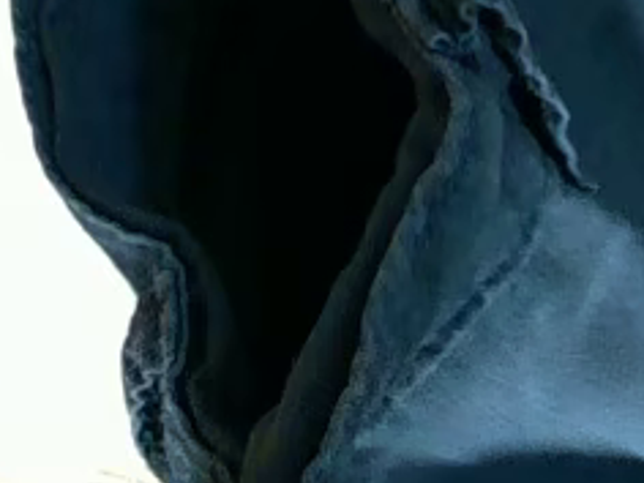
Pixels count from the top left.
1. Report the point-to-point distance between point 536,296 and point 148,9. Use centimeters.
The direct distance between point 536,296 and point 148,9 works out to 10.9 cm.
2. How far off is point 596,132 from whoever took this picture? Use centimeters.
Point 596,132 lies at roughly 20.2 cm from the camera.
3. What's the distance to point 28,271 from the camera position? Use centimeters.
The photo places point 28,271 at a depth of 20.1 cm.
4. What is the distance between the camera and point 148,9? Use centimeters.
The scene depth at point 148,9 is 15.8 cm.
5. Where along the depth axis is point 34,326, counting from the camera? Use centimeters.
Along the camera's viewing axis, point 34,326 is 21.1 cm out.
